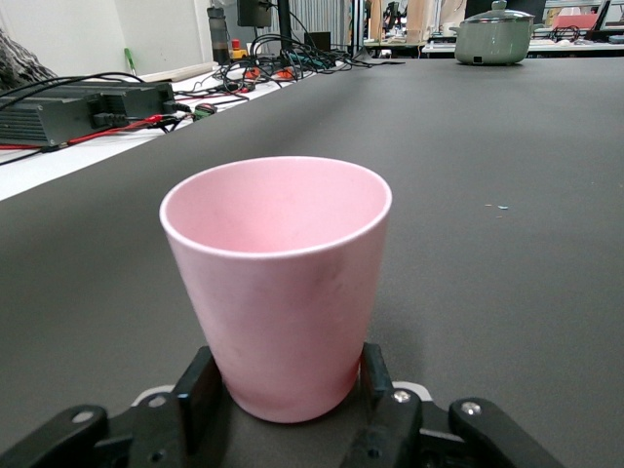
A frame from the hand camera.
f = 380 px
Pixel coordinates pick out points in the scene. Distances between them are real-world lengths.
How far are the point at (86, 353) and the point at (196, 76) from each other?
Approximately 136.7 centimeters.
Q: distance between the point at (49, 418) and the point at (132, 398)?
Approximately 3.0 centimeters.
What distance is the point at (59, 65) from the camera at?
Approximately 218.2 centimeters.
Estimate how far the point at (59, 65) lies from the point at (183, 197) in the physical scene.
Approximately 270.5 centimeters.
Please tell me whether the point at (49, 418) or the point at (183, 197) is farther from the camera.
The point at (49, 418).
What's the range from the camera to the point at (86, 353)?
Approximately 17.6 centimeters.
